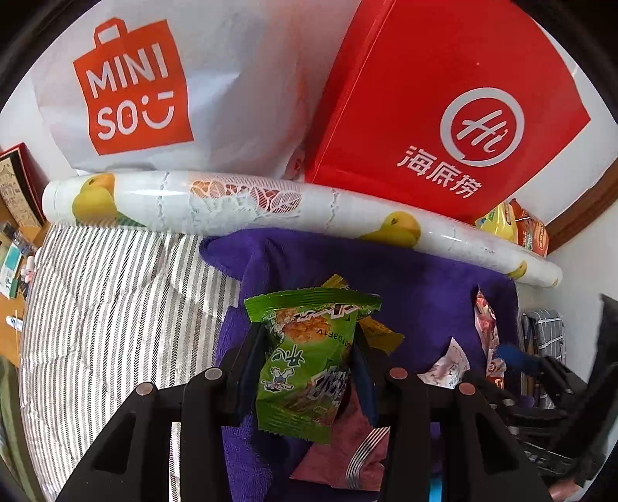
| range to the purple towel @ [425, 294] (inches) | 9 |
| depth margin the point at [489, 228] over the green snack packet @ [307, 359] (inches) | 7 |
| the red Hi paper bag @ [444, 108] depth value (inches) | 5 |
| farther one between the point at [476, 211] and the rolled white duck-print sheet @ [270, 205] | point at [476, 211] |
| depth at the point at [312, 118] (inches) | 8 |
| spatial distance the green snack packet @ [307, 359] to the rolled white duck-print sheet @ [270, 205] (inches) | 4 |
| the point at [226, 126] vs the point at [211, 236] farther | point at [211, 236] |
